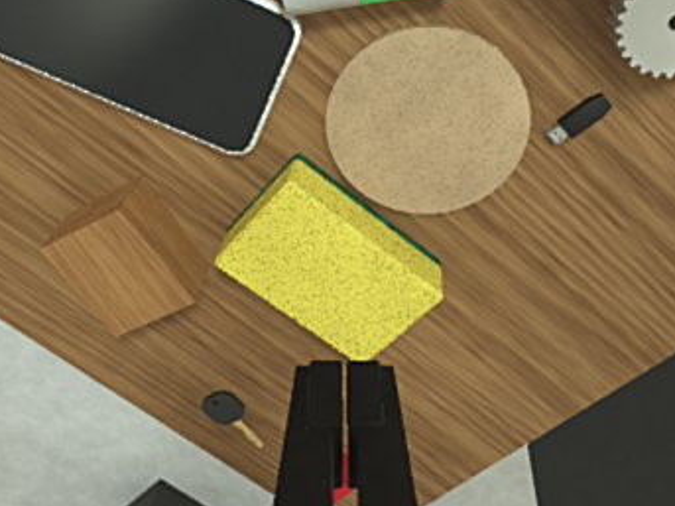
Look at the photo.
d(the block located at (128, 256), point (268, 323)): 96 mm
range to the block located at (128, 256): 367 mm
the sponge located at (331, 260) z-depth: 359 mm
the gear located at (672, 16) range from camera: 295 mm
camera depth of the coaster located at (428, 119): 343 mm
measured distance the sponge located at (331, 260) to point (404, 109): 81 mm
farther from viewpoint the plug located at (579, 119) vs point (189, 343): point (189, 343)
